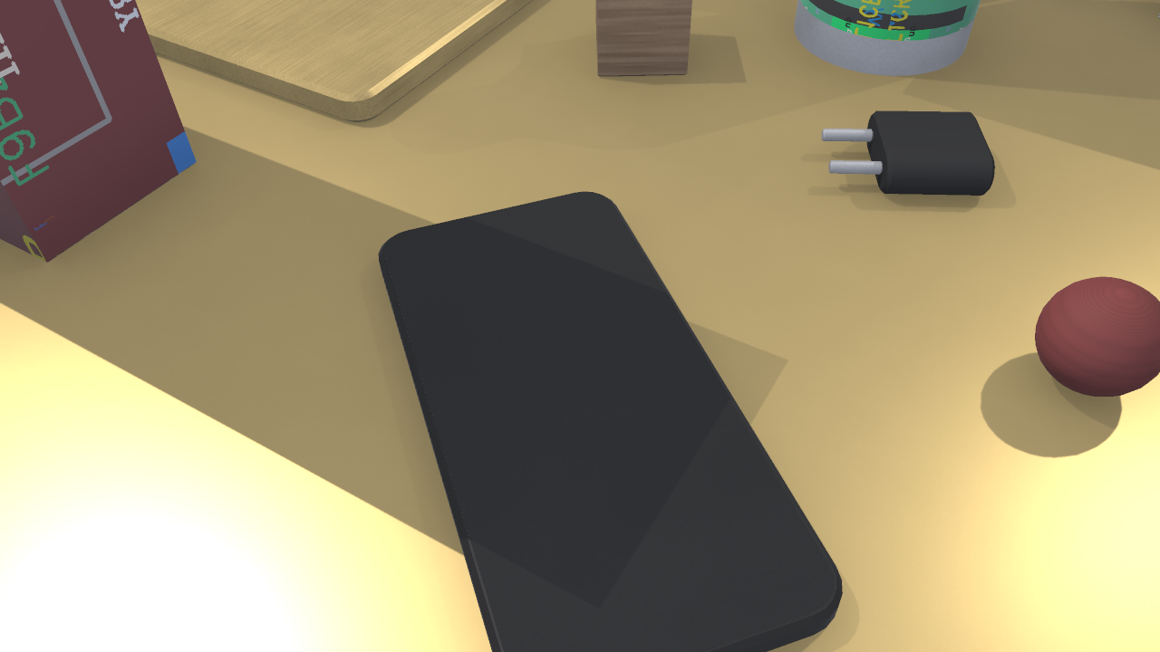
The ball at pixel (1100, 337): more than 100mm from the lens or not? Write 1 for yes and 0 for no.
1
What is the distance between the camera and point (399, 6), in mm?
About 385mm
How far is the plug at pixel (921, 153) from me, looking through this camera, in mm?
About 300mm
